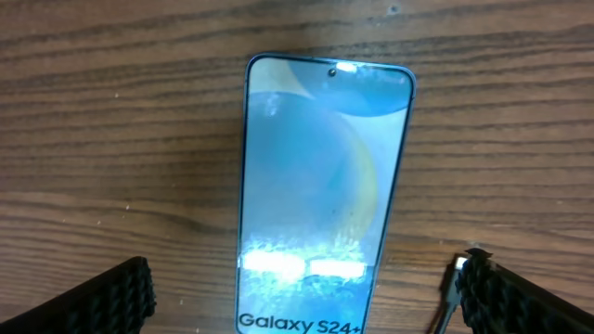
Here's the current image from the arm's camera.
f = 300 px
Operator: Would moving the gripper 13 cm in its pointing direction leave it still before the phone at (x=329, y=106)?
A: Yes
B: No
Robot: B
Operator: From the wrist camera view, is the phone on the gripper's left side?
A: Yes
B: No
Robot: B
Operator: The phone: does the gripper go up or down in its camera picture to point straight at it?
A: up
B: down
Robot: A
